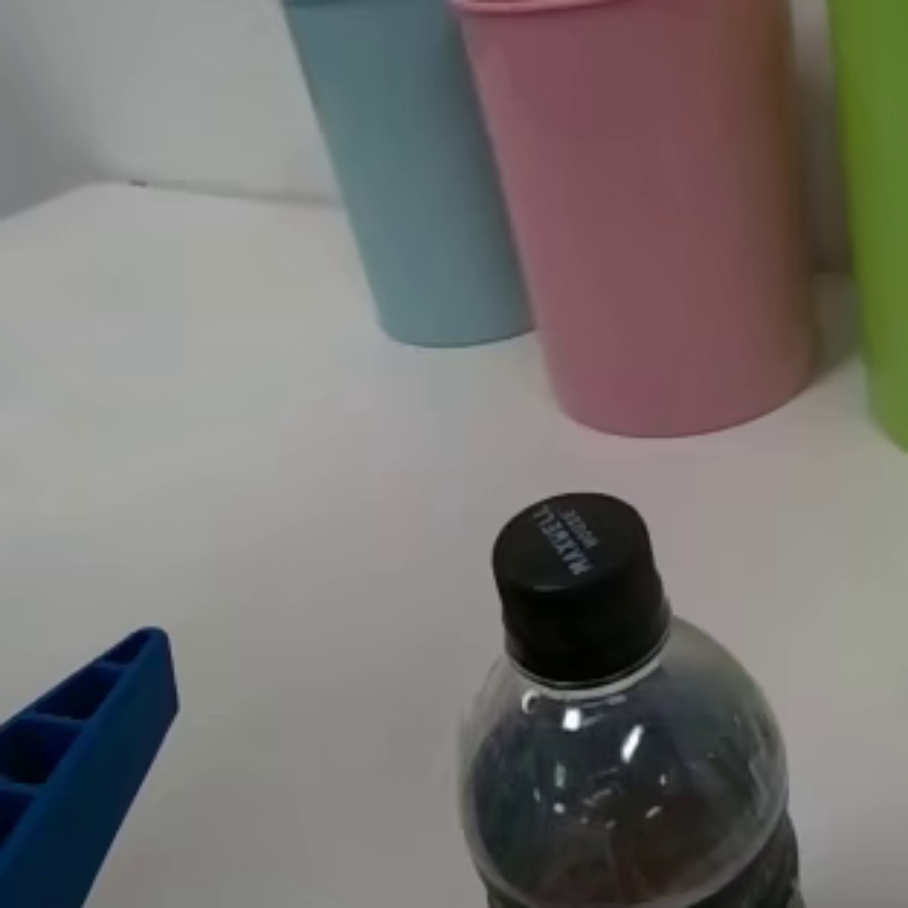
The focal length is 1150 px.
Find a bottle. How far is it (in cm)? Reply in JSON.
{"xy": [642, 897], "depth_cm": 21.2}
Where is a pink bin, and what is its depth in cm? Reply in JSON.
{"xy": [665, 172], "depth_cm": 51.4}
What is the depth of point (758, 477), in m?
0.533
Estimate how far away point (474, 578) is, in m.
0.502
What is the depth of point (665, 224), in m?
0.526
